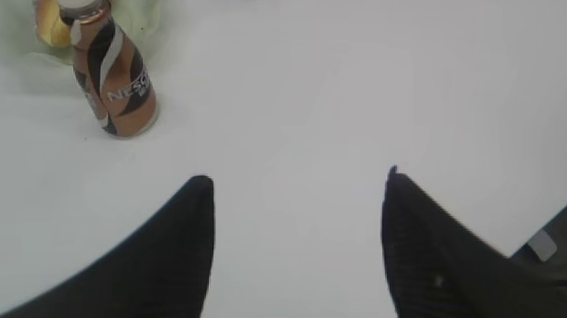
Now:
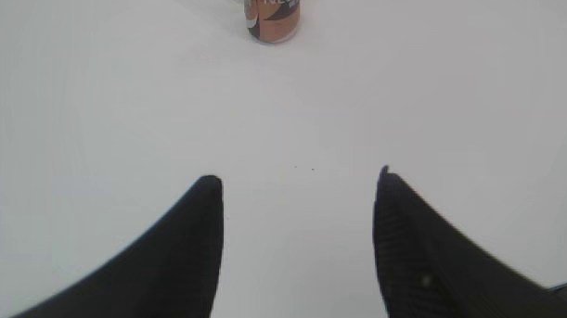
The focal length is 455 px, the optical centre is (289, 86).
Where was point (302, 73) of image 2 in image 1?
[176, 158]
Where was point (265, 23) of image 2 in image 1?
[119, 119]
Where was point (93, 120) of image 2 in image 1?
out of view
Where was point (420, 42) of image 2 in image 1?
[285, 88]
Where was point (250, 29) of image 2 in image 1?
[104, 128]
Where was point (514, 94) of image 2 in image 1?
[381, 116]
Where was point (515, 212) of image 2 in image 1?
hidden
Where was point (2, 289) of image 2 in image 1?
out of view
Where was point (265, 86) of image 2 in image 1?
[139, 186]
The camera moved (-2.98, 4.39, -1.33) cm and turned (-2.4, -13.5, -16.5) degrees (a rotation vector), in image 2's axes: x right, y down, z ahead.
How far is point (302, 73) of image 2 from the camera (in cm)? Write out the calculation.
Match in image 1: (176, 158)
Lens distortion: small
Without the rotation = (176, 158) rotated by (2.4, 13.5, 16.5) degrees = (272, 118)
Shift in y = 118 - 73 = 45 px
Pixels from centre = 118 - 86 = 32 px
Depth = (focal length · move down - pixels from centre · move ahead) / shift = (455 · 4.39 - 32 · (-1.33)) / 45 = (1997.45 - (-42.56)) / 45 = 2040.01 / 45 = 45.3 cm
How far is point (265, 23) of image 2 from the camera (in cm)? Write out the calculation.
Match in image 1: (119, 119)
Lens distortion: small
Without the rotation = (119, 119) rotated by (2.4, 13.5, 16.5) degrees = (232, 67)
Shift in y = 67 - 23 = 44 px
Pixels from centre = 67 - 86 = -19 px
Depth = (focal length · move down - pixels from centre · move ahead) / shift = (455 · 4.39 - (-19) · (-1.33)) / 44 = (1997.45 - 25.27) / 44 = 1972.18 / 44 = 44.8 cm
